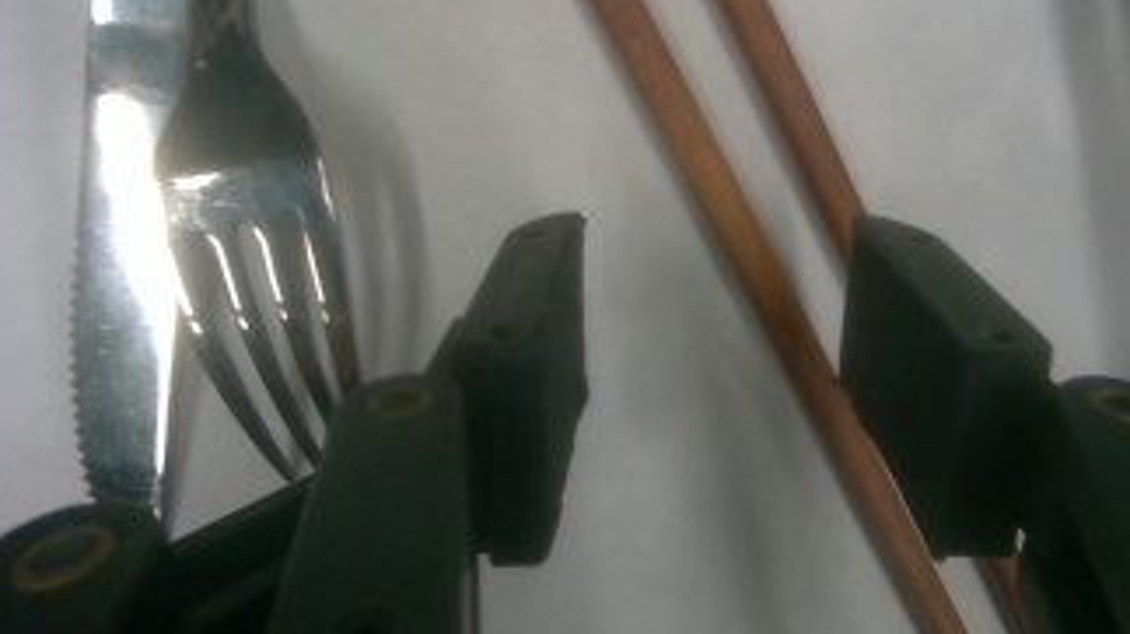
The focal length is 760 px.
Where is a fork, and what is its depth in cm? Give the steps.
Position in the image: (246, 201)
Endpoints: (159, 155), (308, 132)
Span in the image = sqrt((308 - 159)^2 + (155 - 132)^2) = 151 px
Actual span: about 2.1 cm
Distance from the camera = focal length * actual span / span in the image = 760 * 2.1 / 151 = 10.6 cm
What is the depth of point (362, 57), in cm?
12.2
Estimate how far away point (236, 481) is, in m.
0.121
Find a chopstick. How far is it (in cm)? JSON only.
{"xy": [666, 92], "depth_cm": 12.3}
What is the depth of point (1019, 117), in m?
0.128
